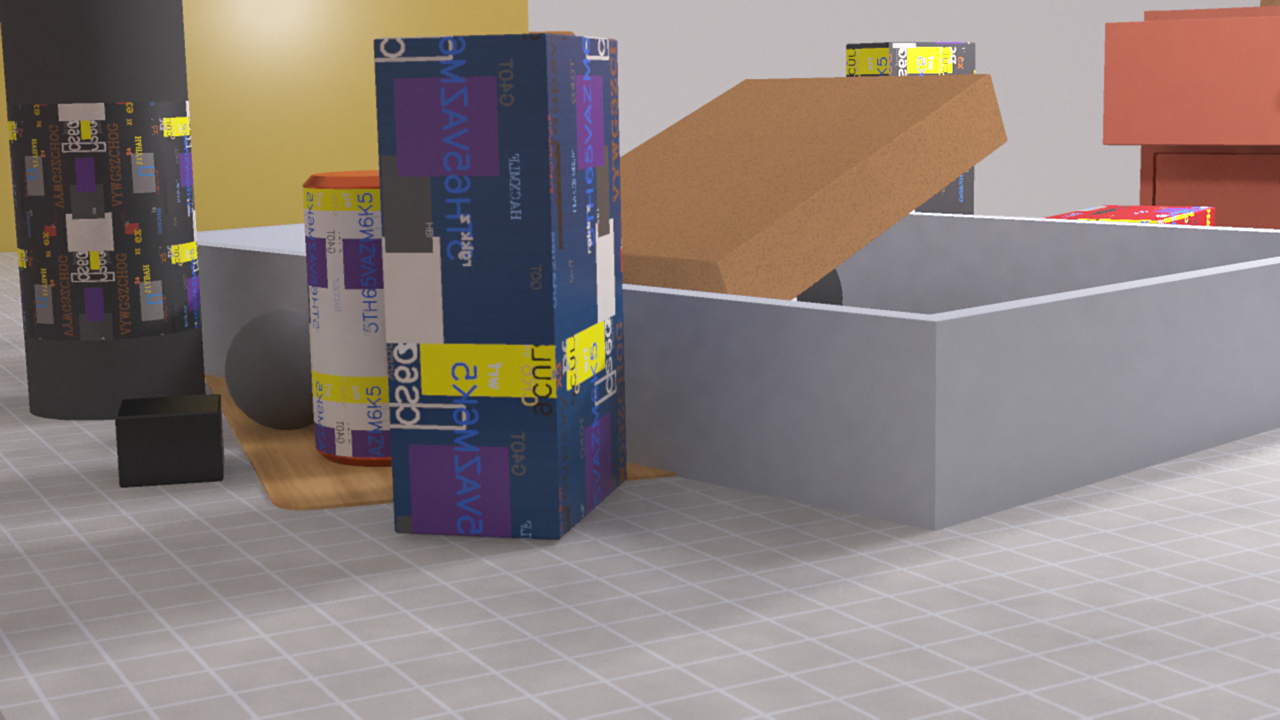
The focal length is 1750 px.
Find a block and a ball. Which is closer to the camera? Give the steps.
Block: at (170, 440), depth ≈ 71.5 cm
Ball: at (273, 370), depth ≈ 79.2 cm
Compare the depths: 71.5 < 79.2
Closer: block
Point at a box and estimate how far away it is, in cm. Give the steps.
Location: (501, 280)
Endpoints: (495, 34), (509, 537)
Apparent size = √((509 − 495)² + (537 − 34)²) = 503 px
Actual size ≈ 17.4 cm
Distance = focal length × actual size ÷ apparent size = 1750 × 17.4 ÷ 503 = 60.5 cm
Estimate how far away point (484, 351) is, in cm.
60.6
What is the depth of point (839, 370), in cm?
64.3
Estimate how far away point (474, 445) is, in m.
0.613
